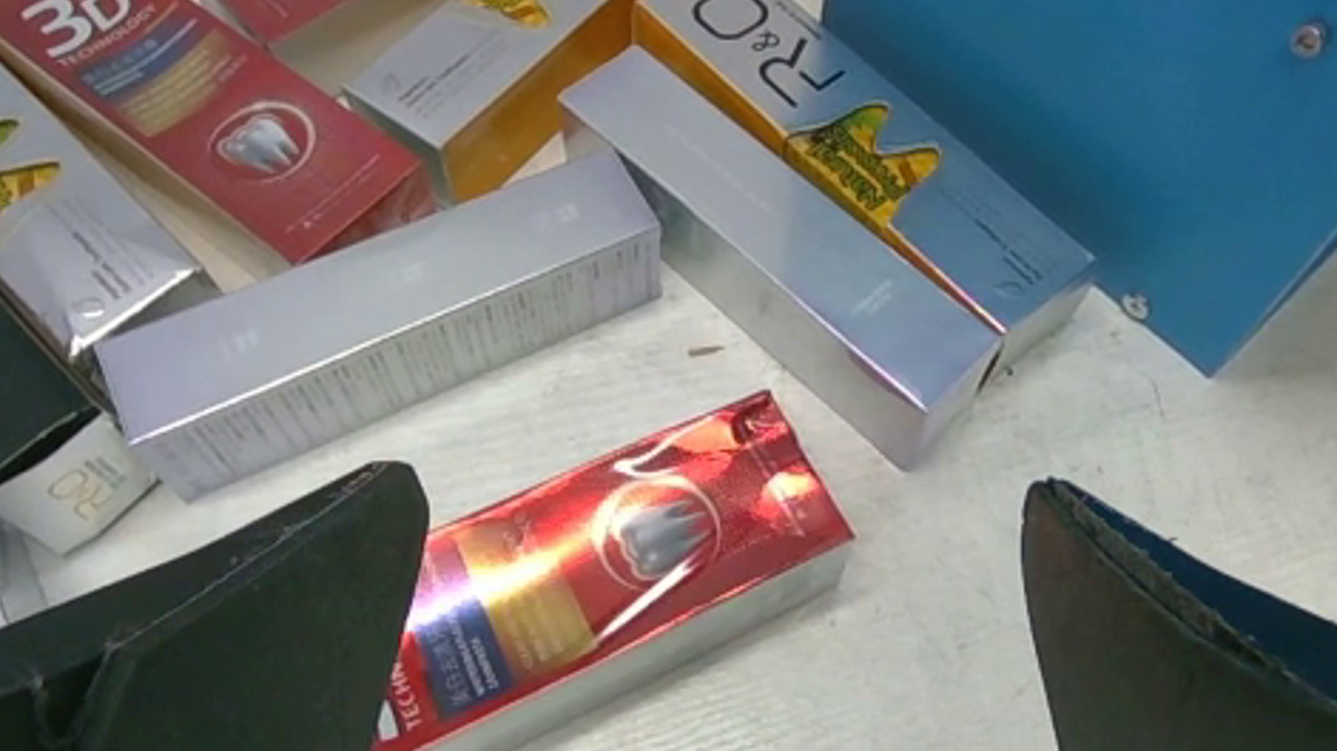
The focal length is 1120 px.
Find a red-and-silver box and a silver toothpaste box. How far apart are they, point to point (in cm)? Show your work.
Red-and-silver box: at (570, 593), depth ≈ 30.1 cm
Silver toothpaste box: at (285, 365), depth ≈ 32.5 cm
Difference across the image ≈ 10.7 cm
Depth difference = 32.5 - 30.1 = 2.4 cm
Total distance = √(difference across the image² + depth difference²) = √(10.7² + 2.4²) = 11.0 cm
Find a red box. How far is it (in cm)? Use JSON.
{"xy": [172, 89], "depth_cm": 37.8}
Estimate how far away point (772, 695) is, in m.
0.330
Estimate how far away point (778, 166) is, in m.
0.372
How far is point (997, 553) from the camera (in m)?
0.356
